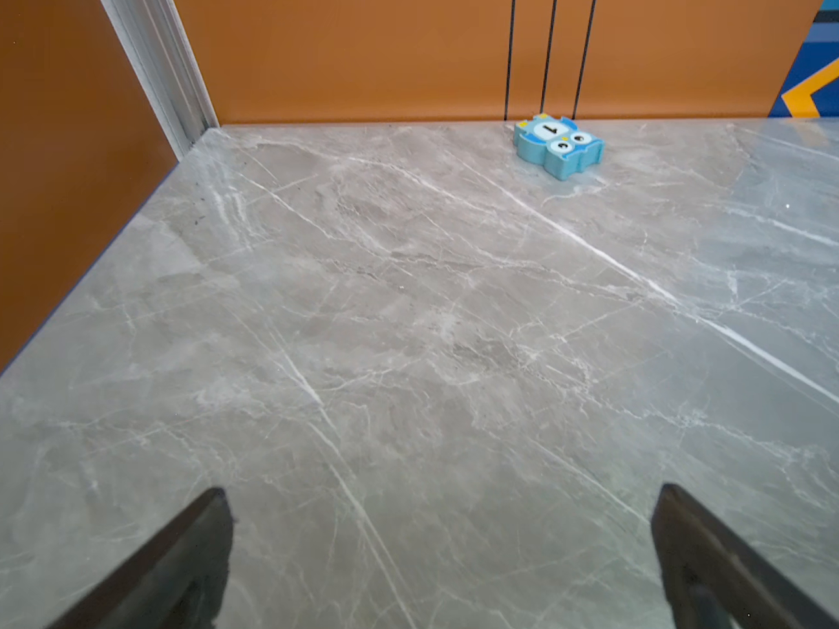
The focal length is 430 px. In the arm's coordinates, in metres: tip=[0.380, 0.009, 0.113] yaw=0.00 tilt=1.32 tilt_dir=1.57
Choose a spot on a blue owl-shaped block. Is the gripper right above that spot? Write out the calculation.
Blue owl-shaped block: at (551, 142)
Spot straight below the gripper: (449, 622)
Gap right in the picture: about 0.089 m
Gap up in the picture: about 0.304 m
Picture right, in the arm's axes = (cos(yaw), sin(yaw)) = (cos(0.00), sin(0.00)) = (1.000, 0.000)
Picture up, in the arm's axes = (-sin(yaw), cos(yaw)) = (0.000, 1.000)
Move = gap right * picture right + gap up * picture up = 0.089 * (1.000, 0.000) + 0.304 * (0.000, 1.000) = (0.089, 0.304) m
New position = tip + move = (0.380, 0.009) + (0.089, 0.304) = (0.469, 0.313) m
Distance to move = sqrt(0.089^2 + 0.304^2) = 0.317 m
Lined up (within 0.02 m)? 0.317 >= 0.02, so no
